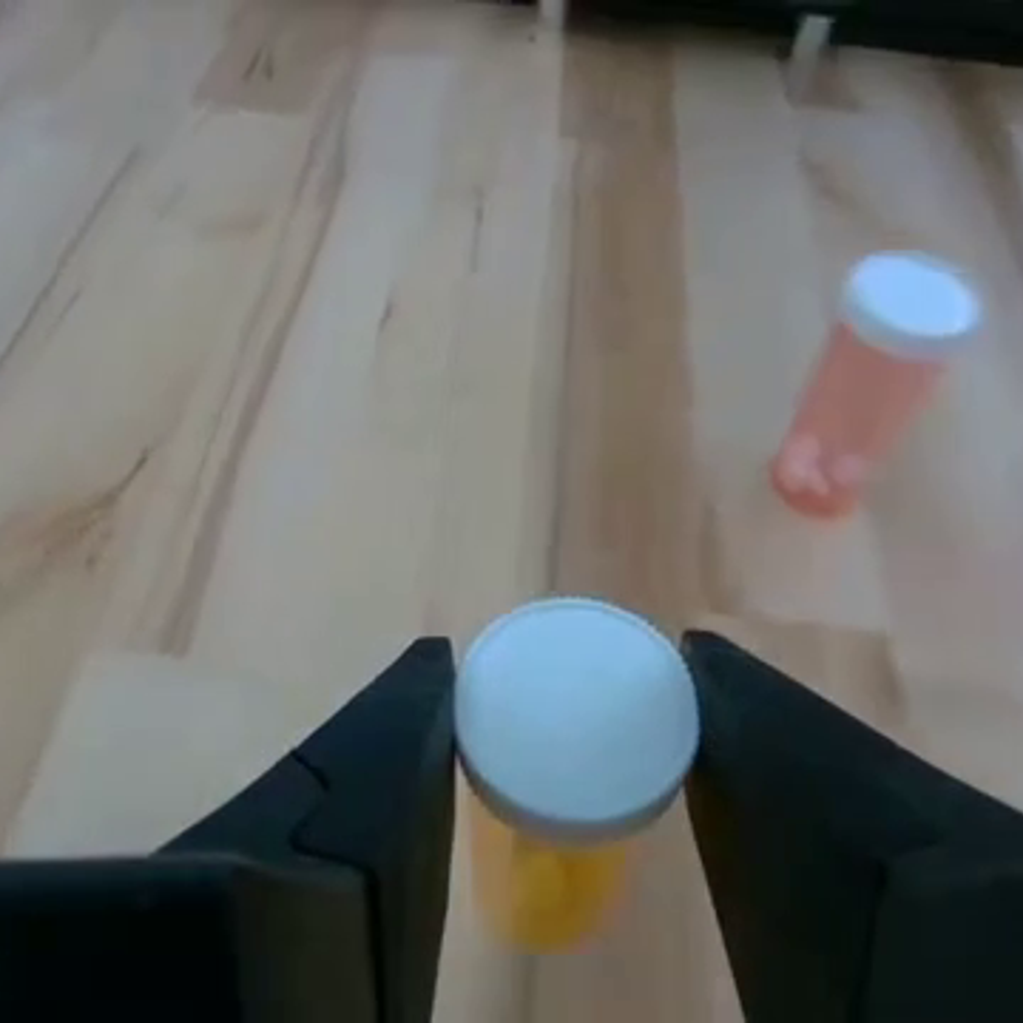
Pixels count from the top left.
Operator: Which would be the incorrect pick if the instruction was 'take the one on the right in this view', the white cap located at (575, 711) or the pink bottle located at (910, 314)?
Robot: The white cap
Operator: After a horizontal flip of the image, would the pink bottle located at (910, 314) sit on the right side of the white cap located at (575, 711)?
Robot: No
